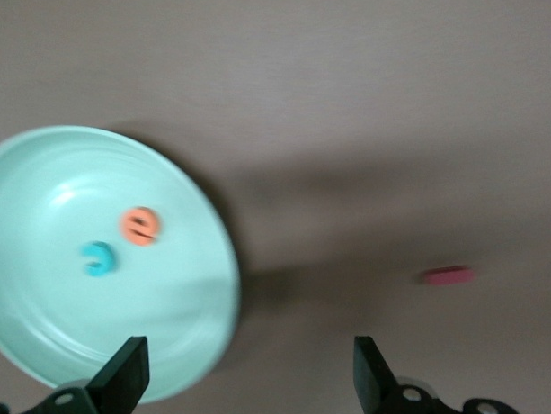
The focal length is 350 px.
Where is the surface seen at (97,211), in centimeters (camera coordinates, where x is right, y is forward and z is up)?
(-12.2, 23.8, -0.3)

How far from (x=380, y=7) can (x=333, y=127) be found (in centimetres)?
7.1

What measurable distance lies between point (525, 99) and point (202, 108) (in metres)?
0.193

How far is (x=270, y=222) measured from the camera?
0.766 feet

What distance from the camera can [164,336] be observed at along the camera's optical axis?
0.829 ft

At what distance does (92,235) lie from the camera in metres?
0.242

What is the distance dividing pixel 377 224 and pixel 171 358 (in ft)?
0.575

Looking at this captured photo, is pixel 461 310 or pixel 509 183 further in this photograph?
pixel 461 310

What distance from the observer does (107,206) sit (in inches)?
9.30

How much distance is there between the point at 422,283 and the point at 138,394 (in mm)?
183

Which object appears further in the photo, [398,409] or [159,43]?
[159,43]

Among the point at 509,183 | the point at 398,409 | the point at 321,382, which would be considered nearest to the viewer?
the point at 398,409

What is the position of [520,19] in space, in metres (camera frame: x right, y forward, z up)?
(0.137, 0.195, 0.104)

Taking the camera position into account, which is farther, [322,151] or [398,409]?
[322,151]

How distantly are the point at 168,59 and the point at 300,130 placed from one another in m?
0.094

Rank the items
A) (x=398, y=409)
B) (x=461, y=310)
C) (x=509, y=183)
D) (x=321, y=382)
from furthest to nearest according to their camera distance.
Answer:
(x=321, y=382) > (x=461, y=310) > (x=509, y=183) > (x=398, y=409)

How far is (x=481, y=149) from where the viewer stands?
0.211 metres

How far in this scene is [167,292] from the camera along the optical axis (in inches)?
9.64

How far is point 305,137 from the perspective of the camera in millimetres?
220

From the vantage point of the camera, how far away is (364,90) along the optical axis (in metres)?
0.211

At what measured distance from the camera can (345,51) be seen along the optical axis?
0.207m

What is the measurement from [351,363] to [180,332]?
126 mm

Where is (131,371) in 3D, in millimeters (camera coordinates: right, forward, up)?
(-55, 131, -63)
